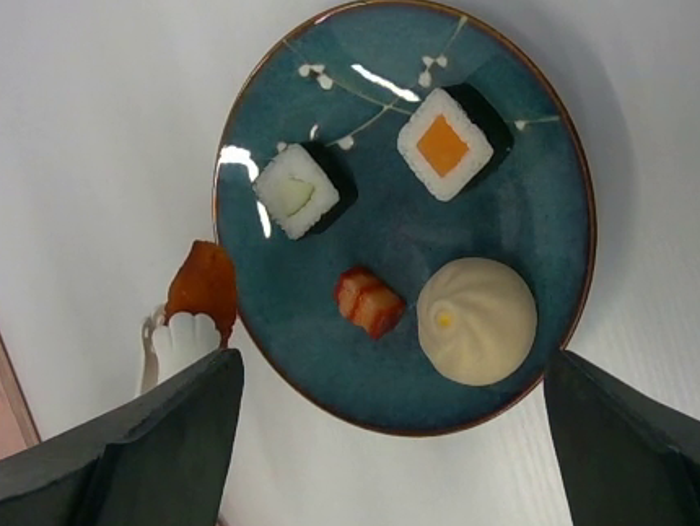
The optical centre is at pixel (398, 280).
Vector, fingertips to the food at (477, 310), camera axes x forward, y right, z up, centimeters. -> (12.7, 3.6, 0.7)
